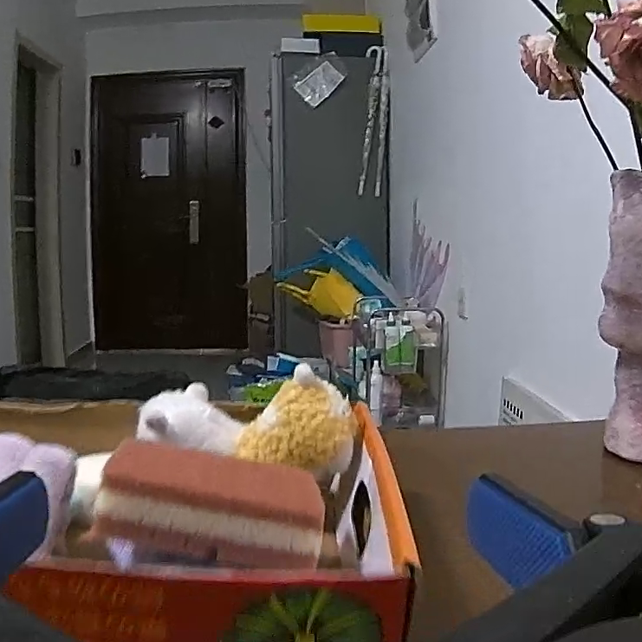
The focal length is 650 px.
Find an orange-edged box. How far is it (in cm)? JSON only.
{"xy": [356, 606], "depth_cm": 20.7}
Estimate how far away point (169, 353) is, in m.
4.906
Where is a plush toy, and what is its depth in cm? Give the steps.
Location: (308, 426)
Opposite edges: (267, 405), (343, 470)
Span in pixels = √((343 − 267)² + (470 − 405)²) = 100 px
Real span ≈ 5.7 cm
Depth = focal length × real span / span in pixels = 650 × 5.7 / 100 = 37.0 cm
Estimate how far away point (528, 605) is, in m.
0.067
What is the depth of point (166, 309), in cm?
488.9
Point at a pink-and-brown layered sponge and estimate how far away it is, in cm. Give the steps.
Location: (173, 501)
Opposite edges: (100, 487), (322, 527)
Span in pixels = √((322 − 100)² + (527 − 487)²) = 226 px
Real span ≈ 9.7 cm
Depth = focal length × real span / span in pixels = 650 × 9.7 / 226 = 27.9 cm
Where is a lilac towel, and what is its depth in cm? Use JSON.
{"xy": [5, 453], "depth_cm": 31.4}
